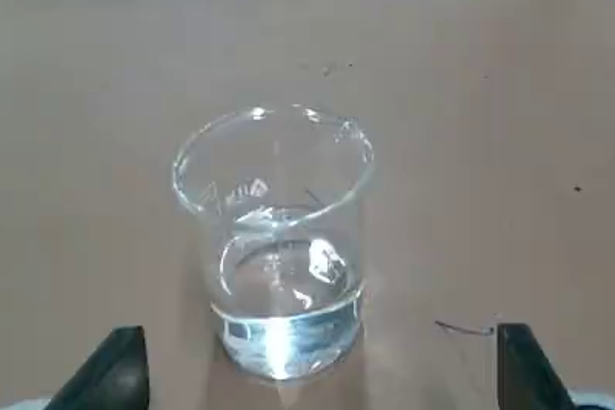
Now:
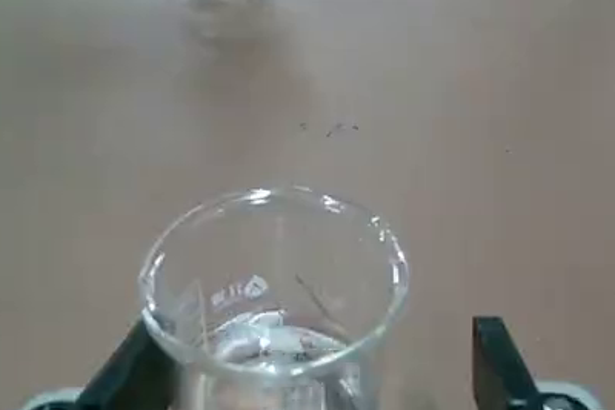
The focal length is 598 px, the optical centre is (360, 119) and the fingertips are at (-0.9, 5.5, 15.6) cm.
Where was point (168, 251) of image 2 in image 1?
[191, 155]
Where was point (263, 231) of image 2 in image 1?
[263, 144]
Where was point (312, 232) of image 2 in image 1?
[302, 144]
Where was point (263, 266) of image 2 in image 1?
[265, 172]
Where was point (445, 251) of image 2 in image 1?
[429, 165]
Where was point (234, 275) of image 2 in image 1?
[241, 178]
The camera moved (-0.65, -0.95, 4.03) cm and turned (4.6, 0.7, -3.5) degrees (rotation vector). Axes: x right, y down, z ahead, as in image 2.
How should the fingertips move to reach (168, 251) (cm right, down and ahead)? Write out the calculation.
In image 1: (191, 155)
Lens distortion: small
With the camera's turn undone = (191, 155) rotated by (-4.6, -0.7, 3.5) degrees = (178, 193)
Disparity in y = 193 - 251 = -58 px
Pixels from centre = 193 - 119 = 74 px
Depth = (focal length × move down - pixels from centre × move ahead) / disparity = (598 × (-0.95) - 74 × 4.03) / (-58) = (-568.1 - 298.22) / (-58) = -866.32 / (-58) = 14.9 cm
Right of the camera = (x - centre x) × depth / focal length = (168 - 360) × 14.9 / 598 = -4.8 cm
Down from the camera = (y - centre y) × depth / focal length = (251 - 119) × 14.9 / 598 = 3.3 cm
From the fingertips = (right, down, depth) - fingertips = (-4.8, 3.3, 14.9) - (-0.9, 5.5, 15.6) = (-3.9, -2.2, -0.7) cm
Between the fingers? no
